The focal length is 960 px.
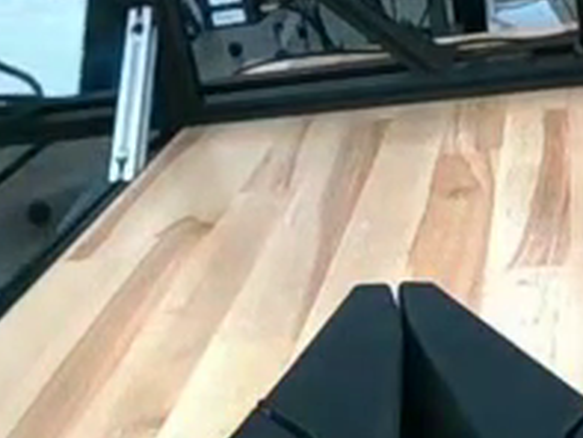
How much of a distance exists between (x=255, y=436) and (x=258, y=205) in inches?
22.22

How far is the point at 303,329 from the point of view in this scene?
0.479m

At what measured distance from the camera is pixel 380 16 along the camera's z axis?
0.742 m

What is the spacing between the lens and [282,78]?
828 millimetres

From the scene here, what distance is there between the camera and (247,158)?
2.369ft

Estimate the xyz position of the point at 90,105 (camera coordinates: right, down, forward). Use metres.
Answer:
(-0.183, -0.105, 0.882)

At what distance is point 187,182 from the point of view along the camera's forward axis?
0.700 m

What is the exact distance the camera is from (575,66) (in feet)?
2.347

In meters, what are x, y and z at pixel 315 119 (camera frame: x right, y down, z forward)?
(0.020, -0.080, 0.770)

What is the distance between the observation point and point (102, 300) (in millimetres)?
556

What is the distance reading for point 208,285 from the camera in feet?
1.787

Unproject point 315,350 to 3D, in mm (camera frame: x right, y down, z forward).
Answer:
(2, 12, 87)

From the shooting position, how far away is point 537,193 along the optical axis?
1.864 feet

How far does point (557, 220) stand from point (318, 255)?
0.136 metres

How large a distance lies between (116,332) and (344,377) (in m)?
0.447
